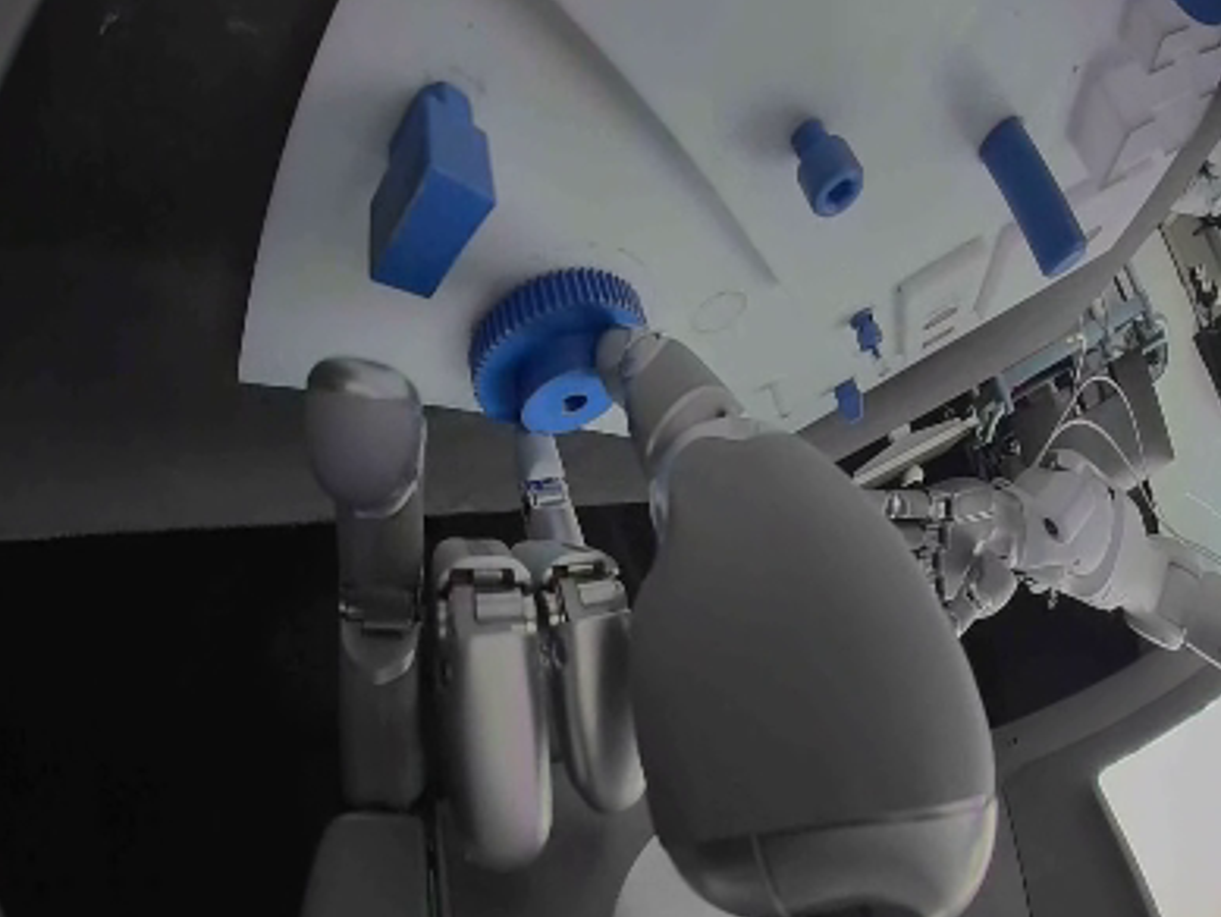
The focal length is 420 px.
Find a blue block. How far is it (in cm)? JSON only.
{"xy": [428, 186], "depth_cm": 4.7}
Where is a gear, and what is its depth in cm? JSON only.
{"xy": [554, 353], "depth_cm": 11.3}
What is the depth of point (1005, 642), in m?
2.10
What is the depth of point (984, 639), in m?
2.20
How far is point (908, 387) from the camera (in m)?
0.41
